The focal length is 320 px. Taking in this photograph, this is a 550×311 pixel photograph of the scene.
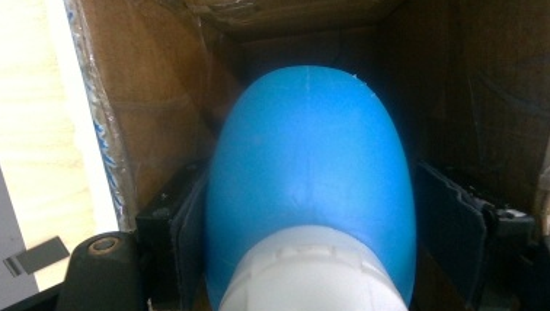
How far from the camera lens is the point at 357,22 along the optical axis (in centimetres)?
19.2

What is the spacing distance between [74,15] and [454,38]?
110 millimetres

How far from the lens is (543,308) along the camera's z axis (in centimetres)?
5.5

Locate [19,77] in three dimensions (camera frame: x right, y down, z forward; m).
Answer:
(-0.206, -0.063, 0.261)

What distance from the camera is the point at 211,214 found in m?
0.080

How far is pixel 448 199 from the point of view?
0.253ft

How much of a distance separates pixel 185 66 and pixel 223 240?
0.067 meters

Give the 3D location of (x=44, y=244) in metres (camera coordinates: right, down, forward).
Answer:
(-0.208, 0.081, 0.289)

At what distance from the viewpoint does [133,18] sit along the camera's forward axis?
0.084 meters

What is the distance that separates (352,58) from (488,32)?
0.437 ft

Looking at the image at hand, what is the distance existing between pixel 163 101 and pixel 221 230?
1.72 inches

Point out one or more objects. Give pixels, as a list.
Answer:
- white cap [312,284]

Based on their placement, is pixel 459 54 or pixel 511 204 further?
pixel 459 54

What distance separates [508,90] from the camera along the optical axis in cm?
7.9

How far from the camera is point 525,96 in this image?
2.88 inches

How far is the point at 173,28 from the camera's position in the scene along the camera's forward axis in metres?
0.107

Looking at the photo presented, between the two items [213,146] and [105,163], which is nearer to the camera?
[105,163]

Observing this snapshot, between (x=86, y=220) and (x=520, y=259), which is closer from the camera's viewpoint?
(x=520, y=259)
